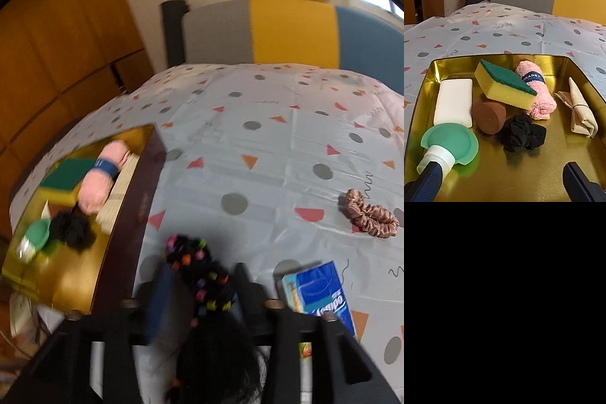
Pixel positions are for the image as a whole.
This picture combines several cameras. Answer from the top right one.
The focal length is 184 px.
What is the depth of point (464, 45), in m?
0.473
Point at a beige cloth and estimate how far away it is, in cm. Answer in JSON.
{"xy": [581, 109], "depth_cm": 26.0}
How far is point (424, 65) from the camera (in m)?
0.395
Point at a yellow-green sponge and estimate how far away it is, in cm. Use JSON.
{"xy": [504, 84], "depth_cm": 23.3}
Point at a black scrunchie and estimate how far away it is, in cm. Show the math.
Position in the image: (523, 132)
Edge pixels: (504, 123), (537, 148)
Size in the image = sqrt((537 - 504)^2 + (148 - 123)^2) = 41 px
Actual size: about 5.6 cm
Depth = focal length * actual size / size in the image = 184 * 5.6 / 41 = 25.1 cm
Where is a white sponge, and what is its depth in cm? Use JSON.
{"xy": [454, 102], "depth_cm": 28.0}
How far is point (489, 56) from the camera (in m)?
0.338
